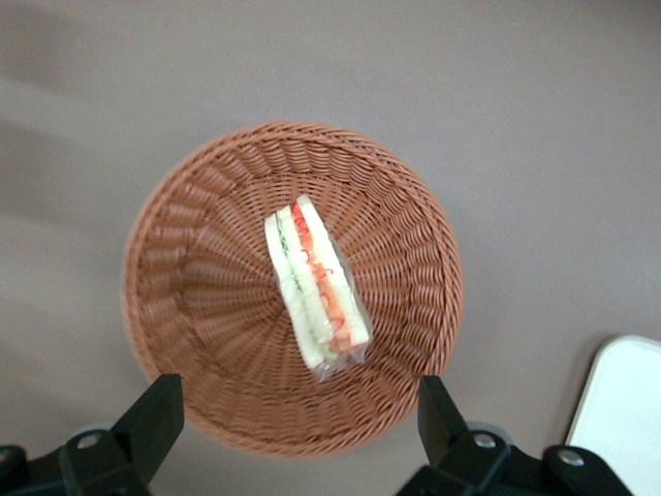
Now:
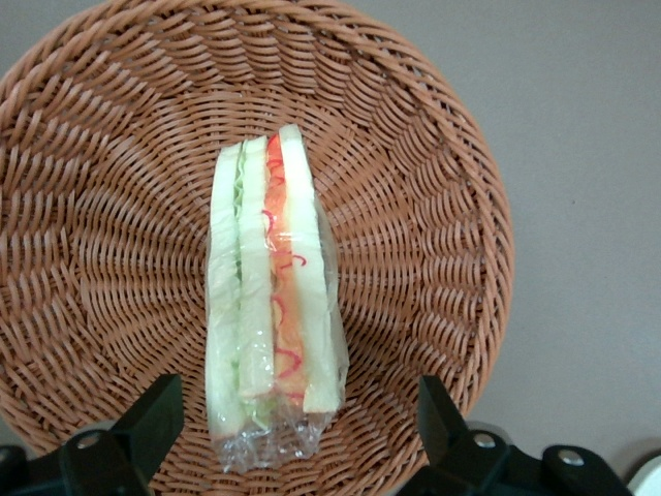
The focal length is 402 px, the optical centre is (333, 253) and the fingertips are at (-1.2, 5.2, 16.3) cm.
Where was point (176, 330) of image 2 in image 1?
[261, 338]
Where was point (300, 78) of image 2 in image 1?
[300, 164]
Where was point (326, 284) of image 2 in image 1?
[347, 280]
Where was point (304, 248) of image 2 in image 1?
[330, 264]
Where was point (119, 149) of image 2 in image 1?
[200, 235]
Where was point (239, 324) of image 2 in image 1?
[307, 311]
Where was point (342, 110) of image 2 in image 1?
[329, 175]
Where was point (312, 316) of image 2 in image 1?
[344, 298]
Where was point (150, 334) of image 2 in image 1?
[245, 345]
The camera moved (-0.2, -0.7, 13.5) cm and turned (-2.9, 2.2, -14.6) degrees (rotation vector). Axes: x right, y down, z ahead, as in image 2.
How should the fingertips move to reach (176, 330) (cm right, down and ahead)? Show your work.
In image 1: (261, 338)
Lens distortion: small
With the camera's turn undone = (261, 338) rotated by (2.9, -2.2, 14.6) degrees = (229, 295)
Parallax in x = 229 - 176 = 53 px
Pixels from centre = 229 - 333 = -104 px
Depth = (focal length × move right - pixels from centre × move ahead) / parallax = (402 × (-0.2) - (-104) × 13.5) / 53 = (-80.4 - (-1404)) / 53 = 1323.6 / 53 = 25.0 cm
Right of the camera = (x - centre x) × depth / focal length = (176 - 333) × 25.0 / 402 = -9.8 cm
Down from the camera = (y - centre y) × depth / focal length = (330 - 253) × 25.0 / 402 = 4.8 cm
From the fingertips = (right, down, depth) - fingertips = (-9.8, 4.8, 25.0) - (-1.2, 5.2, 16.3) = (-8.6, -0.4, 8.7) cm
Between the fingers? no
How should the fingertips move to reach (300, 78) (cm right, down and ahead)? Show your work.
In image 1: (300, 164)
Lens distortion: small
With the camera's turn undone = (300, 164) rotated by (2.9, -2.2, 14.6) degrees = (311, 135)
Parallax in y = 135 - 78 = 57 px
Pixels from centre = 135 - 253 = -118 px
Depth = (focal length × move down - pixels from centre × move ahead) / parallax = (402 × (-0.7) - (-118) × 13.5) / 57 = (-281.4 - (-1593)) / 57 = 1311.6 / 57 = 23.0 cm
Right of the camera = (x - centre x) × depth / focal length = (300 - 333) × 23.0 / 402 = -1.9 cm
Down from the camera = (y - centre y) × depth / focal length = (78 - 253) × 23.0 / 402 = -10.0 cm
From the fingertips = (right, down, depth) - fingertips = (-1.9, -10.0, 23.0) - (-1.2, 5.2, 16.3) = (-0.7, -15.2, 6.7) cm
Between the fingers? no
